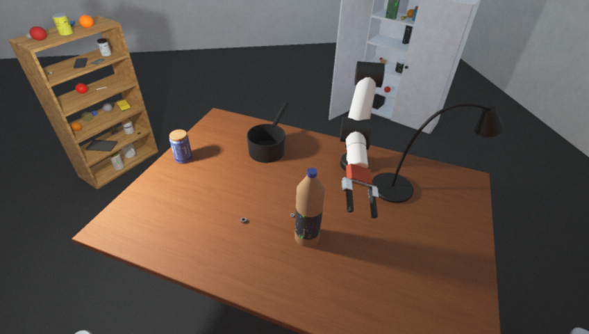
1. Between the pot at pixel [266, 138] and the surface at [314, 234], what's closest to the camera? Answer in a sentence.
Of the pot at pixel [266, 138] and the surface at [314, 234], the one in front from the camera's view is the surface at [314, 234].
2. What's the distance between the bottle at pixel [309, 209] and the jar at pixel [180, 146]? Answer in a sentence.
The real-world distance between the bottle at pixel [309, 209] and the jar at pixel [180, 146] is approximately 68 cm.
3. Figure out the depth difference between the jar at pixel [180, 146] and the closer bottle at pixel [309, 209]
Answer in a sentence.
Subtracting the depth of the bottle at pixel [309, 209] from that of the jar at pixel [180, 146] gives 38 cm.
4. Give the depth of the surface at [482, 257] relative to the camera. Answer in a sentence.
Judging by eye, the surface at [482, 257] is 118 cm from the camera.
